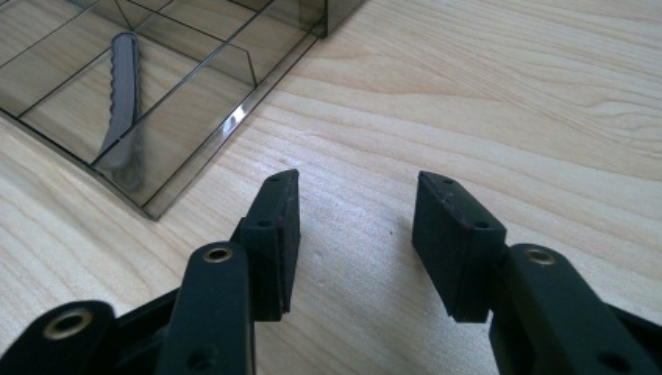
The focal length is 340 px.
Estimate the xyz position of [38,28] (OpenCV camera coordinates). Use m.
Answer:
(-0.140, -0.076, 0.161)

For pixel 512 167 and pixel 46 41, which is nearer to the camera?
pixel 512 167

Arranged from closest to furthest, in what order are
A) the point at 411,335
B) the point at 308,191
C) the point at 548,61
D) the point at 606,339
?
the point at 606,339 < the point at 411,335 < the point at 308,191 < the point at 548,61

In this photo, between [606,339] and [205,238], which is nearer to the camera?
[606,339]

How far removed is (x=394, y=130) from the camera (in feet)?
0.433

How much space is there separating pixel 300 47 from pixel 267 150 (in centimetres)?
5.7

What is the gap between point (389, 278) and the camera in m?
0.103

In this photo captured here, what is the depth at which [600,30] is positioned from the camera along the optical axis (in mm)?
164

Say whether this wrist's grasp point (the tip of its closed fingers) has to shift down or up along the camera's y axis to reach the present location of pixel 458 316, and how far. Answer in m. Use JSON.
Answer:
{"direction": "down", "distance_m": 0.021}

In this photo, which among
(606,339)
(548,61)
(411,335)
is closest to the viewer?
(606,339)

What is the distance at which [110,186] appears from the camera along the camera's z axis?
0.091m

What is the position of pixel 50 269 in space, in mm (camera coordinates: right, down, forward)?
(-86, 25, 104)

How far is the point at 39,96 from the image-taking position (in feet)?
0.459

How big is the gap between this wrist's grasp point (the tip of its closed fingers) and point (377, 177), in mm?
16

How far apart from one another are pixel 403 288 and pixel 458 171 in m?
0.048

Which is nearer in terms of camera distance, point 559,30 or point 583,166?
point 583,166

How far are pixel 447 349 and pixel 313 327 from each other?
3.8cm

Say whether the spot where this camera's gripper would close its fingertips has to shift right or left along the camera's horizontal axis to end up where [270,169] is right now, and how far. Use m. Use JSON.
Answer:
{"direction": "left", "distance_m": 0.030}

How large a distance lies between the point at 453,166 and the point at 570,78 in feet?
0.249

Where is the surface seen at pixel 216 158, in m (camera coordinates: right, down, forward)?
(-0.042, -0.010, 0.125)

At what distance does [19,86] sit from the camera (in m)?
0.142

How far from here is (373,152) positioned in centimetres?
12.7

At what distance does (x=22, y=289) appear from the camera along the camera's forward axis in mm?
101

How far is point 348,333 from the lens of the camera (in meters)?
0.095

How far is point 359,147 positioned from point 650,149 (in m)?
0.111

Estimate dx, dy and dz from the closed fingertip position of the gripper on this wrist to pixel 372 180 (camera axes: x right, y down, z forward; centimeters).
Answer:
(0.6, -0.9, 0.8)

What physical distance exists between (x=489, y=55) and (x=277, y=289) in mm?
144
